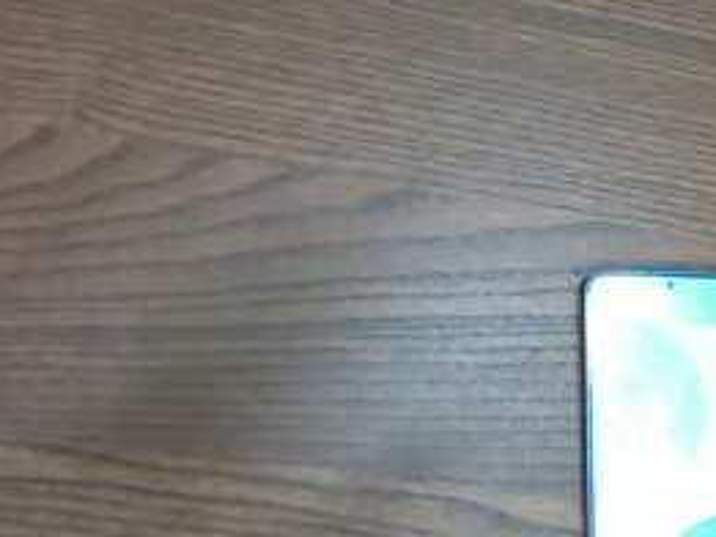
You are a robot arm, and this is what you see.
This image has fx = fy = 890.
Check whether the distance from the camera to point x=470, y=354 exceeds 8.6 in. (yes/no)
yes
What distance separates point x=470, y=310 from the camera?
14.5 in
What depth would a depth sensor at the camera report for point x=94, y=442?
13.9 in
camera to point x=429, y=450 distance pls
14.0 in
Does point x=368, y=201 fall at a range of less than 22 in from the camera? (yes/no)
yes
